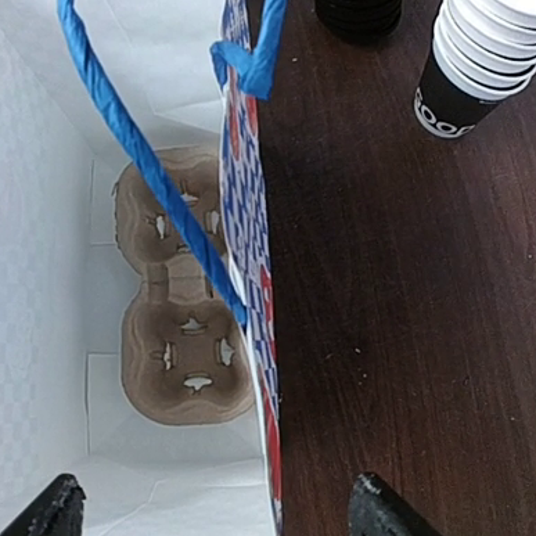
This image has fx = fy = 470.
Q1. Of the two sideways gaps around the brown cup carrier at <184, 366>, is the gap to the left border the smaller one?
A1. yes

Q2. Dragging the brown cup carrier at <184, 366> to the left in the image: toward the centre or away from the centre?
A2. away from the centre

